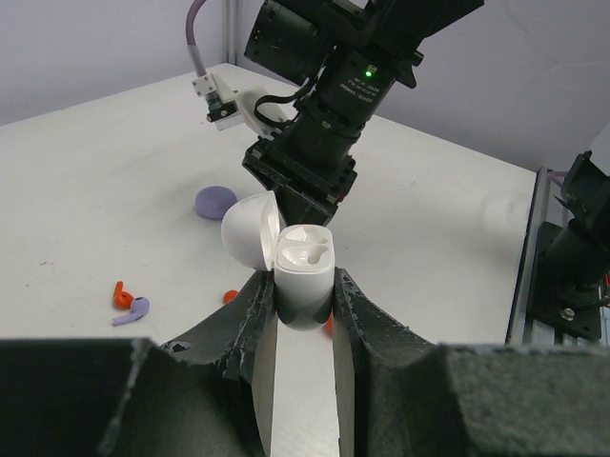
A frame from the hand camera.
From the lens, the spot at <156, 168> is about 0.500 meters away.
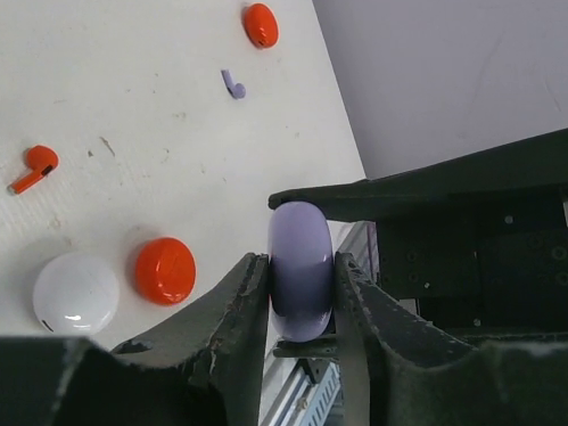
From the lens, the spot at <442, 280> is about 0.201 meters away.
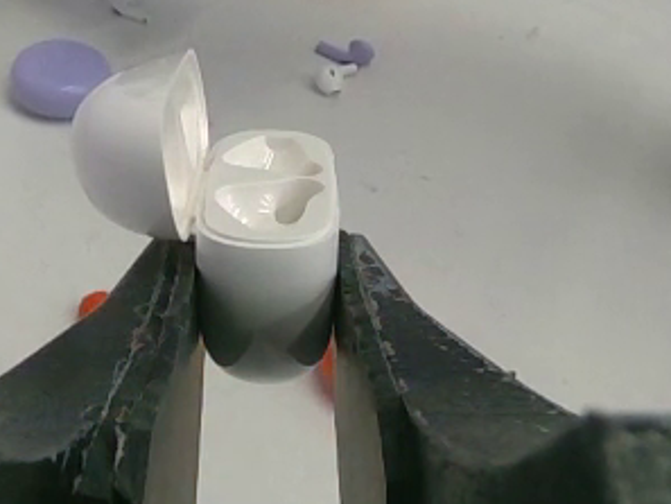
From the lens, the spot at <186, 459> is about 0.114 meters away.
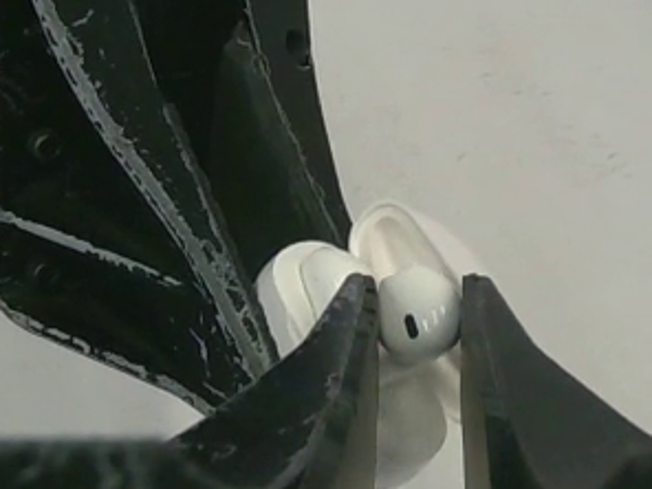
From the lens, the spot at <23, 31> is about 0.176 meters away.
